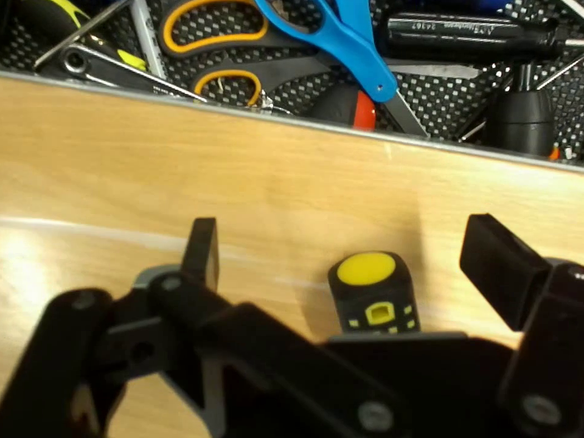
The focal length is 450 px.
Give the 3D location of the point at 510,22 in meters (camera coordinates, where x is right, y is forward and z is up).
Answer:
(0.160, 0.333, 0.144)

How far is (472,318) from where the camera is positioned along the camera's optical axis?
0.205 metres

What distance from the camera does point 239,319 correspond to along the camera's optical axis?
8.8cm

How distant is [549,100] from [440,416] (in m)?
0.341

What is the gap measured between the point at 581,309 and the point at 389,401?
52 mm

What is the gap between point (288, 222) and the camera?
0.191 metres

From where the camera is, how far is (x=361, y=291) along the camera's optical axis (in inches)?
7.10

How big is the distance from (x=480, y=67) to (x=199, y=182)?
0.271m

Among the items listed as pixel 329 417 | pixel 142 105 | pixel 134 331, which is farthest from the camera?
pixel 142 105

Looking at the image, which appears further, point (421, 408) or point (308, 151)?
point (308, 151)

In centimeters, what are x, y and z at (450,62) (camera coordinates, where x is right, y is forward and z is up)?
(12.2, 35.0, 12.1)

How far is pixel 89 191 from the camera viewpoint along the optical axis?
184mm

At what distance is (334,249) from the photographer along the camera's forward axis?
0.639ft

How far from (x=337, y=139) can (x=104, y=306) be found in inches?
4.66

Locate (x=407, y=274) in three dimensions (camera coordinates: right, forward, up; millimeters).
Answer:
(47, 185, -23)

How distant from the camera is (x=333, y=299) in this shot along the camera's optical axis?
0.186 meters

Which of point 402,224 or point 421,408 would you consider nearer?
point 421,408

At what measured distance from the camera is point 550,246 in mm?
199

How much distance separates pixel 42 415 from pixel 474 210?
175 millimetres

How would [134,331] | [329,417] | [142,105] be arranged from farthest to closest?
[142,105] → [134,331] → [329,417]

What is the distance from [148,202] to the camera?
0.186 m

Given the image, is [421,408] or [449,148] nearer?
[421,408]
